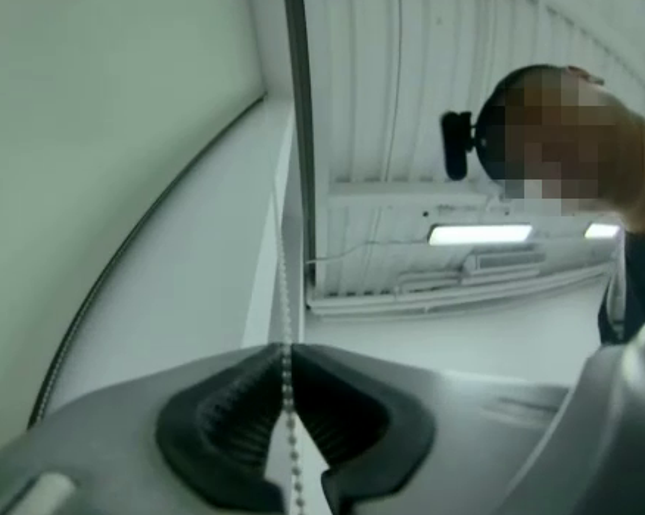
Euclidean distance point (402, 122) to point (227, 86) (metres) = 1.227
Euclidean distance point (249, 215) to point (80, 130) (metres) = 0.200
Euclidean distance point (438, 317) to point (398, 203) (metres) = 1.696
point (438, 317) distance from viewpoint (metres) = 2.568
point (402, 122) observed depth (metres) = 1.283
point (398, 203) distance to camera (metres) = 1.563
